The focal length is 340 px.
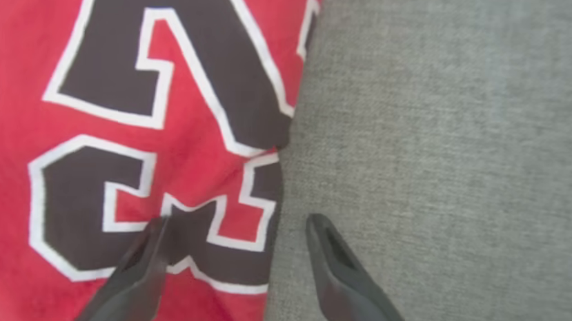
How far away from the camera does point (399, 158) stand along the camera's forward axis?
10.2cm

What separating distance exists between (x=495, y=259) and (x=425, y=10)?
0.07 m

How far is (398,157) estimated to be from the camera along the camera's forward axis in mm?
102

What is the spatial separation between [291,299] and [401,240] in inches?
1.49

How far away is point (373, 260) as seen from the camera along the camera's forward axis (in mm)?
101

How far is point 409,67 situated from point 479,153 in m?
0.03

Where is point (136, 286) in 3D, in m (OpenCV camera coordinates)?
(-0.035, 0.029, 0.072)

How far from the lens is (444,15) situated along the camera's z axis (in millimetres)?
103

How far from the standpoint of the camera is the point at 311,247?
0.321 feet

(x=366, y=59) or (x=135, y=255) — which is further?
(x=366, y=59)

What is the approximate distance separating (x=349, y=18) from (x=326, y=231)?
0.201ft

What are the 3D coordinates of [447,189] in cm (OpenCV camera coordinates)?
(4.5, 0.9, 10.0)

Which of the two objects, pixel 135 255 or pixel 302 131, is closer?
pixel 135 255

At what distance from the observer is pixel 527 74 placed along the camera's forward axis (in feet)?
0.33

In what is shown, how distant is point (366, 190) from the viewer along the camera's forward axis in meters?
0.10

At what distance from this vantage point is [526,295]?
9.7cm

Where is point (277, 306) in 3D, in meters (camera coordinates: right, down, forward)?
(-0.003, 0.047, 0.103)

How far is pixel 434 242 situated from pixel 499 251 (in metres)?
0.02

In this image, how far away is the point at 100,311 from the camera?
64 mm
